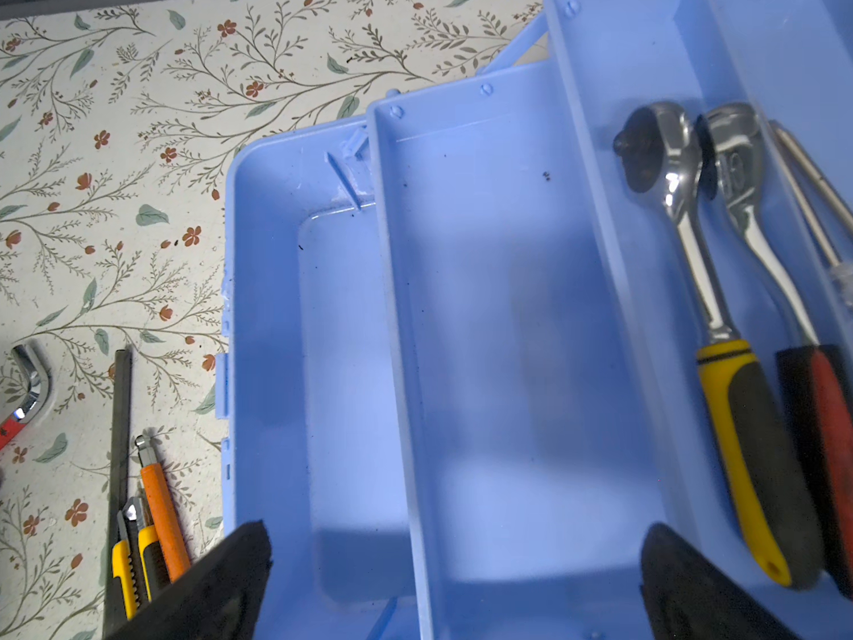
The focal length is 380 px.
(1) If the yellow handle seen at (756, 455) were pushed to the left in the image, would it end up nearer the photo's centre?
Solution: Yes.
(2) Suppose a camera move to centre the yellow handle seen at (756, 455) is too large. Which side of centre will the yellow handle seen at (756, 455) end up on, right or left?
Solution: Left.
(3) If the camera pans steadily, which direction, left or right, keeps the red handle seen at (839, 467) in view the longest?
Solution: Right.
(4) To put the red handle seen at (839, 467) dead centre, is aiming the camera a bit more to the right the correct fix?
Solution: Yes.
